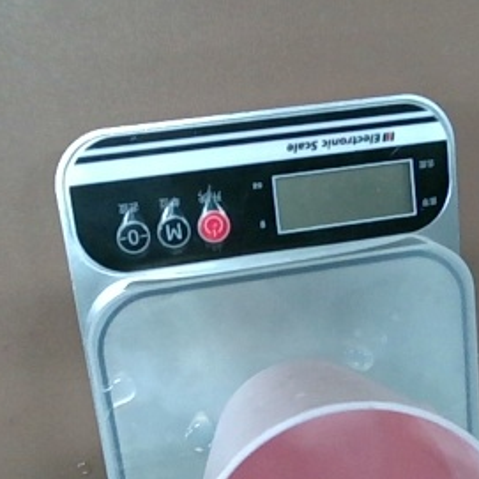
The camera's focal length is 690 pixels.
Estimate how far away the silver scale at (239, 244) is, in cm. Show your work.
Real size ≈ 14.3 cm
Edge pixels: (86, 354), (472, 292)
Apparent size = √((472 − 86)² + (354 − 292)²) = 391 px
Distance = focal length × real size ÷ apparent size = 690 × 14.3 ÷ 391 = 25.2 cm
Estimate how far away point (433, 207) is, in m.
0.262
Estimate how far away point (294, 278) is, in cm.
25.0
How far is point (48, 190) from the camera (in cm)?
25.5
